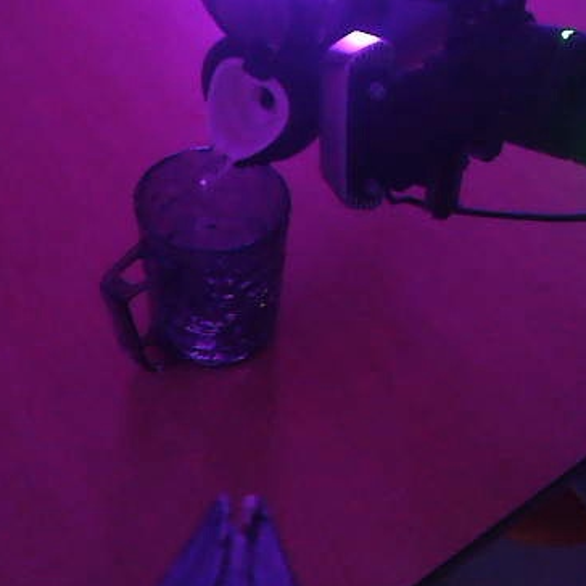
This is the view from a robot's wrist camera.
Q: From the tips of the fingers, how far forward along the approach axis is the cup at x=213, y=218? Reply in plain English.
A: Approximately 11.8 in.
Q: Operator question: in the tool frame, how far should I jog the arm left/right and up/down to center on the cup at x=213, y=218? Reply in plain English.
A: Go 1.8 in to the left and 4.5 in down.
